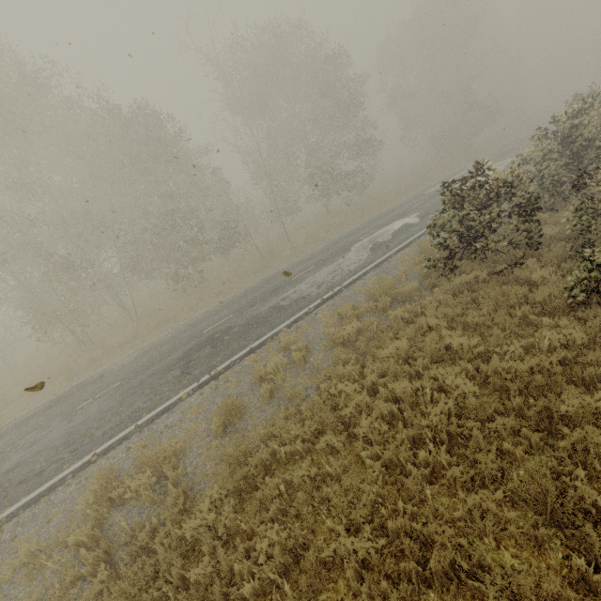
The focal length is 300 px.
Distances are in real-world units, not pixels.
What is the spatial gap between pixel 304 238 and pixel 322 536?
21.5m

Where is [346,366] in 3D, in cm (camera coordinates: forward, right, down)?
(702, 106, 155)

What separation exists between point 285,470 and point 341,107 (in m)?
26.2

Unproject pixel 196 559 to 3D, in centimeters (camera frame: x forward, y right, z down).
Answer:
(475, -164, 409)

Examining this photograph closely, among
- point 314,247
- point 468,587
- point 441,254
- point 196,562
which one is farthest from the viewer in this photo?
point 314,247

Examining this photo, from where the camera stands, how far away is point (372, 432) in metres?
5.60

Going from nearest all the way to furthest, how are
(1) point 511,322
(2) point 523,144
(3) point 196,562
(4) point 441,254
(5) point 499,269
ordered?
(3) point 196,562 < (1) point 511,322 < (5) point 499,269 < (4) point 441,254 < (2) point 523,144

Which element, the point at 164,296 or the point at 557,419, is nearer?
the point at 557,419

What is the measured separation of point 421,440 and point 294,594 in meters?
2.86

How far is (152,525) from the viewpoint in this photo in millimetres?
5453

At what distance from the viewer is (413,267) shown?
1144 cm

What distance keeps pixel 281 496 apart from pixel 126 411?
638 cm

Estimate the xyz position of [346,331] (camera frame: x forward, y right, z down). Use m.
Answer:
(8.12, 1.23, 0.85)

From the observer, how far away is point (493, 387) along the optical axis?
5512mm

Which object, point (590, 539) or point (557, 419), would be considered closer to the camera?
point (590, 539)

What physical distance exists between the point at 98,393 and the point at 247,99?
21683 mm

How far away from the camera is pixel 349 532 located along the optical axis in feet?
14.0

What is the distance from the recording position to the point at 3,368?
22.3m

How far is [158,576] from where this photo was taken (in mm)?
4730

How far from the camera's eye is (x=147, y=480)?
5.85 meters

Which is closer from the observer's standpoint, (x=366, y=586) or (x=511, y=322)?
(x=366, y=586)

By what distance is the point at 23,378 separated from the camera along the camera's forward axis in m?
18.0
